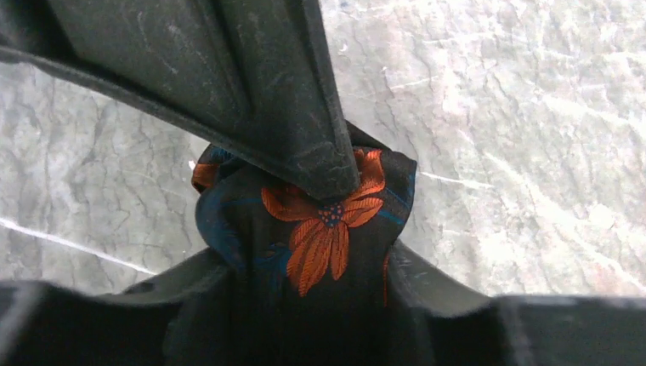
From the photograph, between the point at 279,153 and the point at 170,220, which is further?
the point at 170,220

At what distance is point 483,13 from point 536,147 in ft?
0.235

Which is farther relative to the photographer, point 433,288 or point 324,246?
point 324,246

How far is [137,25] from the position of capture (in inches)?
3.06

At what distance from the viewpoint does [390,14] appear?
0.178 m

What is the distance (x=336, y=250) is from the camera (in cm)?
10.1

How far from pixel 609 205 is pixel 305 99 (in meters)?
0.149

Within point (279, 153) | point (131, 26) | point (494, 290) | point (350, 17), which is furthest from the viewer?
point (350, 17)

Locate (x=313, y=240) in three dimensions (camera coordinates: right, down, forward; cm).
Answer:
(-0.3, 1.6, 10.1)

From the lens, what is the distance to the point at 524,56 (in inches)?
6.76

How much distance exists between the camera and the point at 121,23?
77mm

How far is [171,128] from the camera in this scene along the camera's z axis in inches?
6.68

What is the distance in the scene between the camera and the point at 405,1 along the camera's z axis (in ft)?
0.588

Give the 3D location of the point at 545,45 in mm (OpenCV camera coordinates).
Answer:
(108, -67, 173)

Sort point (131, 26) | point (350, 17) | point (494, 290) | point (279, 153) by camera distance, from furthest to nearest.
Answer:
point (350, 17) > point (494, 290) > point (279, 153) > point (131, 26)

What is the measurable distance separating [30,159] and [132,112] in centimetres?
5.0

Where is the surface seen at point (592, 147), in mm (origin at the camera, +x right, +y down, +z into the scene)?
(123, -16, 162)

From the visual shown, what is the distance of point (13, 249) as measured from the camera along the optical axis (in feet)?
0.529

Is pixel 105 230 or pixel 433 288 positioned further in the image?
pixel 105 230

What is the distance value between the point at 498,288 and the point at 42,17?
0.170m

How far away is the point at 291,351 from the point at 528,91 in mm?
153

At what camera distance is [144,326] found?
1.73 inches

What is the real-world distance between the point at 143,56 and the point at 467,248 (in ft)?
0.450
